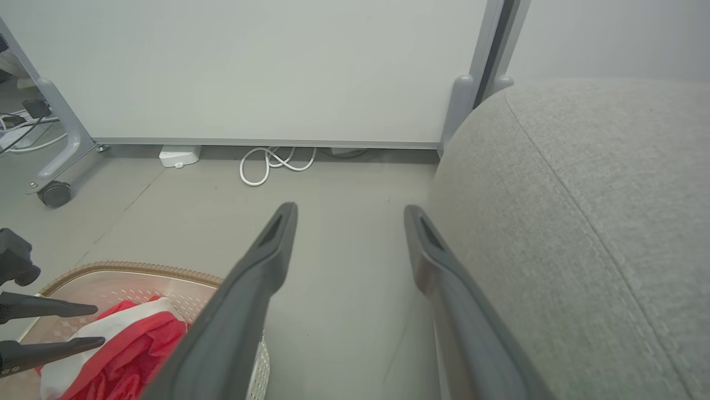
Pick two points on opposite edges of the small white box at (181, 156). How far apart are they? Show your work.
Physical size ≈ 10.0 cm
Edge pixels: (159, 156), (198, 157)
Apparent size = √((198 - 159)² + (157 - 156)²) = 39 px
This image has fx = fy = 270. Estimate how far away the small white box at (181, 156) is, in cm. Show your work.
Depth = focal length · physical size / apparent size = 270 · 10.0 / 39 = 69.2 cm
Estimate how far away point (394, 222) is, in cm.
59.4
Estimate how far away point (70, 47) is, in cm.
54.9
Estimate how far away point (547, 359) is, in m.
0.132
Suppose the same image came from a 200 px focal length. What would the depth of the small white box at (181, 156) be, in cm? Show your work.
Depth = focal length · physical size / apparent size = 200 · 10.0 / 39 = 51.3 cm
